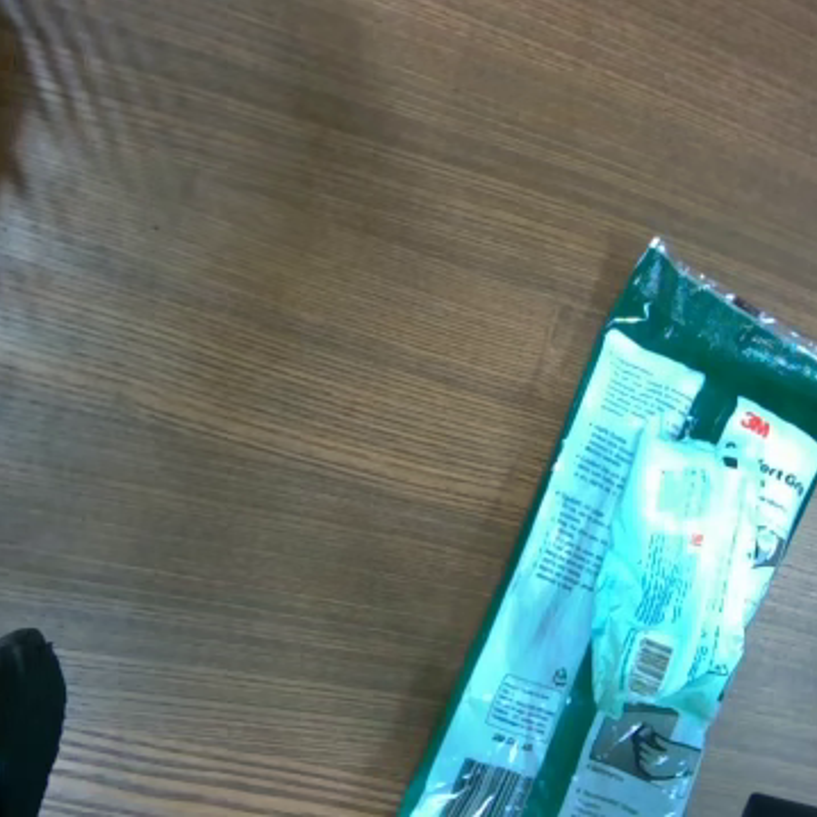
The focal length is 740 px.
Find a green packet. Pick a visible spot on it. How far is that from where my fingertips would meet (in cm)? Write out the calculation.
Where the fingertips would meet: at (440, 670), depth ~ 9.5 cm
Green packet: at (711, 394), depth ~ 33.9 cm
Ahead = object depth - fingertip depth = 33.9 - 9.5 = 24.4 cm
Right of the fingertips ~ 12.2 cm
Down from the fingertips ~ -4.0 cm
Straight-line distance = sqrt(ahead**2 + right**2 + down**2) = sqrt(24.4**2 + 12.2**2 + (-4.0)**2) = 27.6 cm
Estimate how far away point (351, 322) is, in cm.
30.8
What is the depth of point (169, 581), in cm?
29.0
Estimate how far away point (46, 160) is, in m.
0.28
